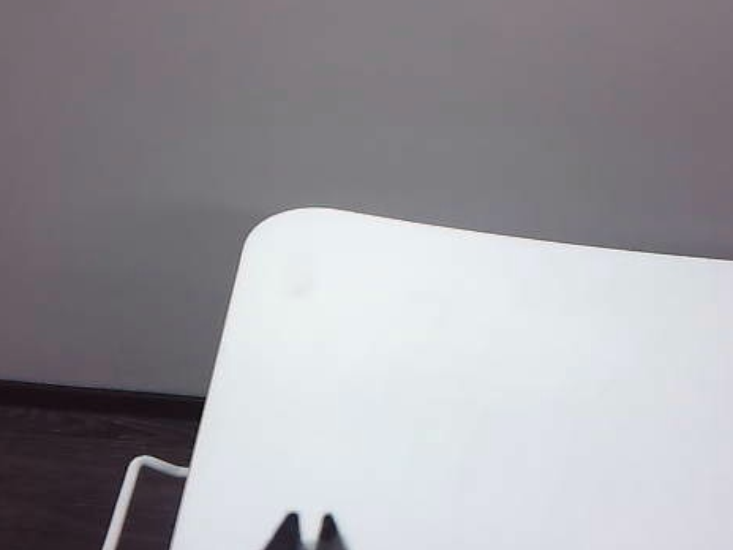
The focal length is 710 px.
What distance is point (390, 236) from the camera at? (Unit: inches) Leave out the unit.
18.5
Does the camera see point (443, 307) from a shorter distance than point (384, 29)? Yes or no?
yes
How far is point (138, 119) to point (727, 67)? (Unit: inches) Leave out the unit.
25.2
